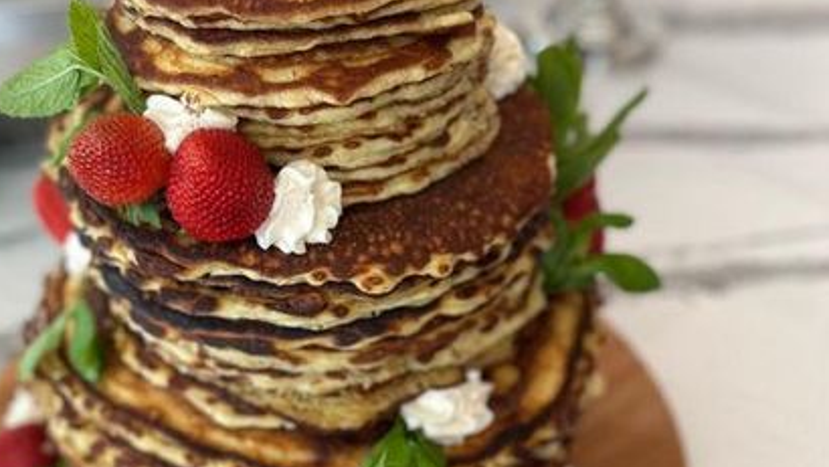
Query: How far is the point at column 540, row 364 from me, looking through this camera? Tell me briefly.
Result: Roughly 576 millimetres from the viewpoint.
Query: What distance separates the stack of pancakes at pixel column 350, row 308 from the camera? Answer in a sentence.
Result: It's 481 millimetres away.
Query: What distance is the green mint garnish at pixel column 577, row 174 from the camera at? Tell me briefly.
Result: Estimated at 597 millimetres.
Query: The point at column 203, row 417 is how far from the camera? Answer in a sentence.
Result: The camera is 539 millimetres from the point at column 203, row 417.
